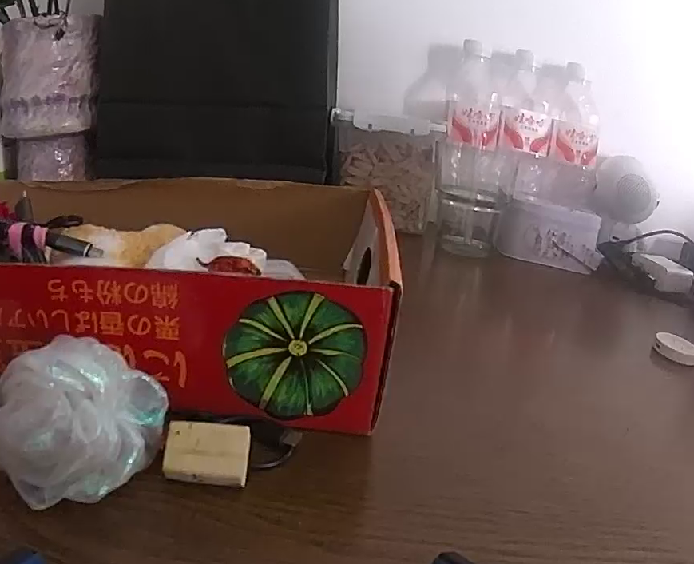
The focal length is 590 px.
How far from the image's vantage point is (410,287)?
0.478 meters

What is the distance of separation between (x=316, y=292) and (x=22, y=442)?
12.5 cm

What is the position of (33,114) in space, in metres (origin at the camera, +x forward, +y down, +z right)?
(0.605, -0.212, -0.348)

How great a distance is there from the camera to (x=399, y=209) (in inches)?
25.10

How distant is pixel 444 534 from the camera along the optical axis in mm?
207

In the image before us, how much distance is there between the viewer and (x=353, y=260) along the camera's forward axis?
17.19 inches

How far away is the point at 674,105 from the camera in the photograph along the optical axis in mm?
672

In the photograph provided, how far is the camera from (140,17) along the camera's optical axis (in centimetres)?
59.0

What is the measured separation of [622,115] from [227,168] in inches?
19.40

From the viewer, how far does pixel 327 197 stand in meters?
0.455

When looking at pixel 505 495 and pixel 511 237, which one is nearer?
pixel 505 495

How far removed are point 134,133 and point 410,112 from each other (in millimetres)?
324

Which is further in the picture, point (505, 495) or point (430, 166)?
point (430, 166)

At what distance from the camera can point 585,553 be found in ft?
0.669

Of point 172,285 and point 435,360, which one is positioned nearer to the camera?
point 172,285

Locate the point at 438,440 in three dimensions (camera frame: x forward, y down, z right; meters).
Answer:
(0.268, 0.072, 0.044)

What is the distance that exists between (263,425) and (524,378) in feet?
0.563

